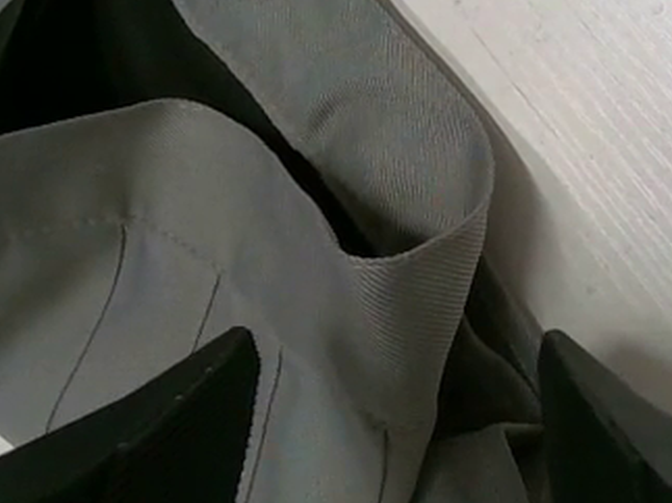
The side of the gripper that the grey garment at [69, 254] is on is the left.
To be level with the grey garment, the gripper must still advance 0.064 metres.
